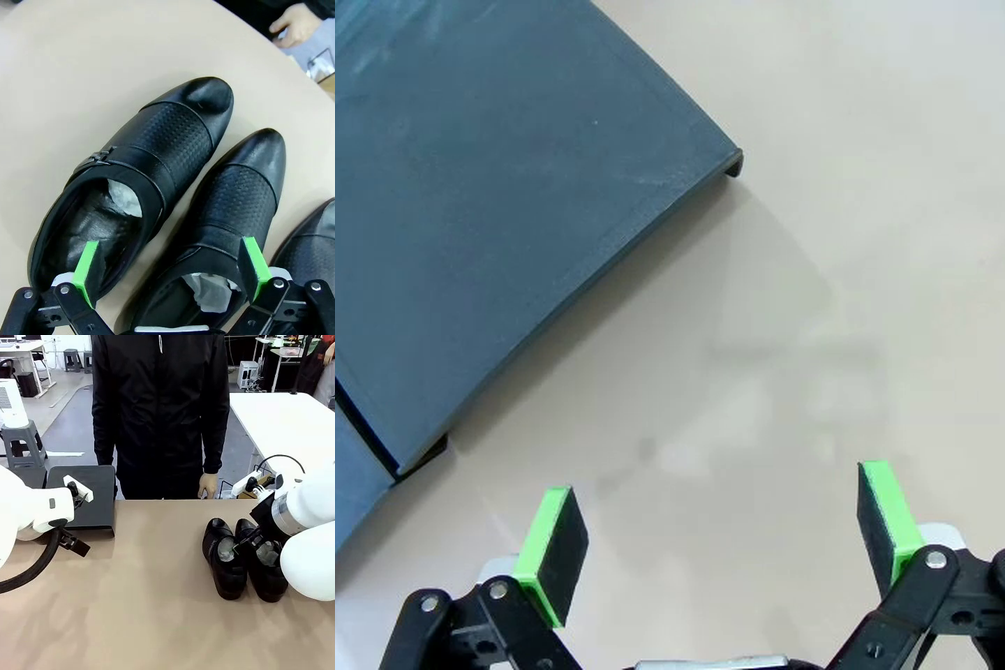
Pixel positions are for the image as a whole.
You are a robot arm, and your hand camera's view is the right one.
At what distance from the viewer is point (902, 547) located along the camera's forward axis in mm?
93

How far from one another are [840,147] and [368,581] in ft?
1.36

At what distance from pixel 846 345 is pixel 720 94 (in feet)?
0.51

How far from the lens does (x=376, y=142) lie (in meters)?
0.21

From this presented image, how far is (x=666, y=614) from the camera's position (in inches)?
9.40

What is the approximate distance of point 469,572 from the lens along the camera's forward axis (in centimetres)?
27.0

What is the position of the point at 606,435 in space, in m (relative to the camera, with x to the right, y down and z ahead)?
(-0.033, 0.051, 0.257)

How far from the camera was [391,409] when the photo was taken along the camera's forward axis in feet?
0.70

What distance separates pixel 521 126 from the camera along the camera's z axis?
0.663ft

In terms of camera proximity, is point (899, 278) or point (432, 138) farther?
point (899, 278)

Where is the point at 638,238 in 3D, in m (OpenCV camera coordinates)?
(-0.013, -0.039, 0.203)

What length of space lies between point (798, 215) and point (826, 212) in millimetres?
14

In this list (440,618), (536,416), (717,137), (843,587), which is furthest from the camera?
(536,416)

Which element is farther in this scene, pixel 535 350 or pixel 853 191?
pixel 535 350

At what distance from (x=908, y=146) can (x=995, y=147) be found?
0.172 feet

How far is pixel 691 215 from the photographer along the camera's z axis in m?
0.26

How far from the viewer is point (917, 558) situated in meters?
0.09
